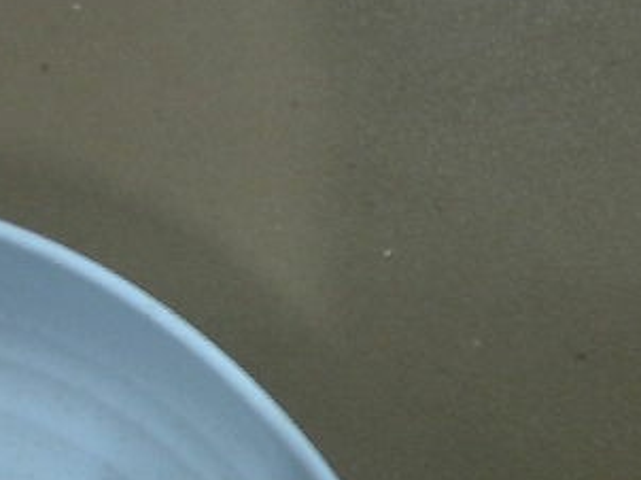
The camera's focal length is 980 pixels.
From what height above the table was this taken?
170 millimetres
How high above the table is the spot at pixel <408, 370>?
0 millimetres
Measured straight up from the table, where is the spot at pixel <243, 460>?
17 millimetres
